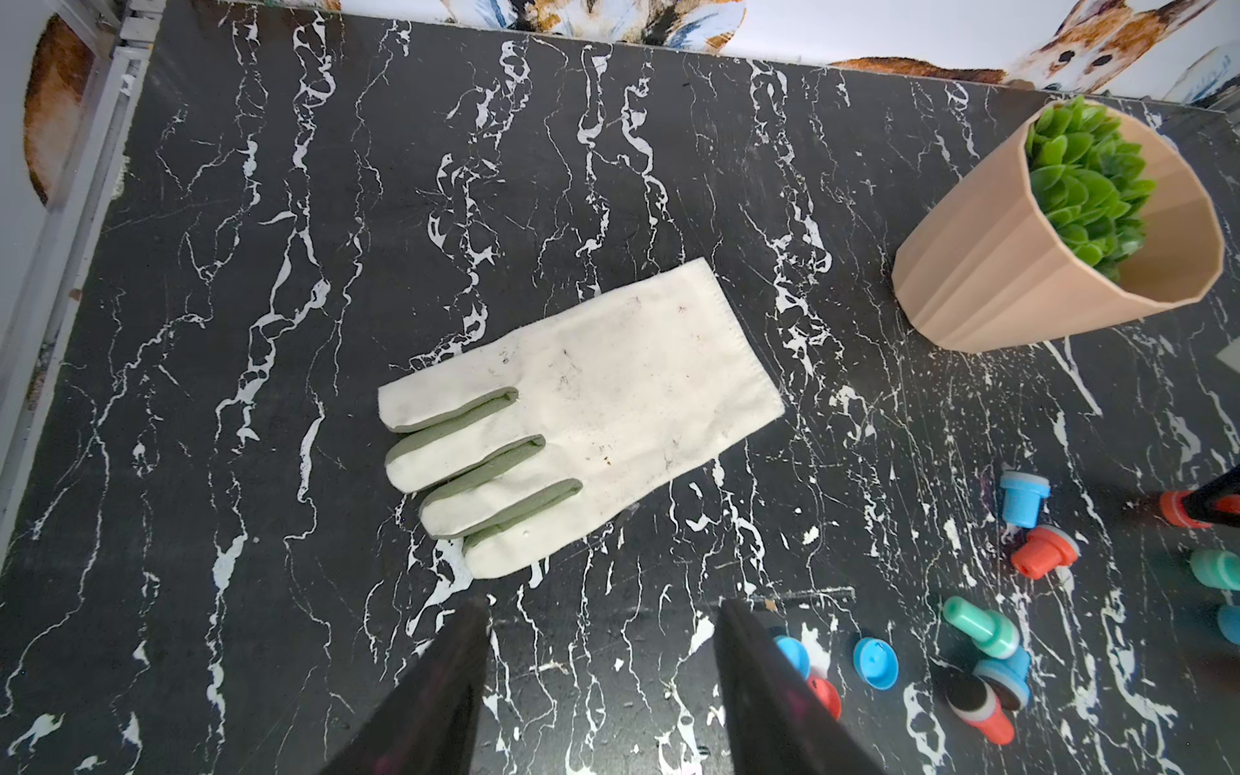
**Question:** If you average the pixel positions of the red cap at (1048, 550) and the white glove at (570, 415), is the result to the left or right of the red cap at (1048, 550)?
**Answer:** left

**Question:** After turning the picture upside down, would the red cap at (1048, 550) end up nearer the top edge than the white glove at (570, 415)?
**Answer:** yes

**Question:** If the red cap at (1048, 550) were mistakenly moved to exactly where the white glove at (570, 415) is, would it shift to the right or left?
**Answer:** left

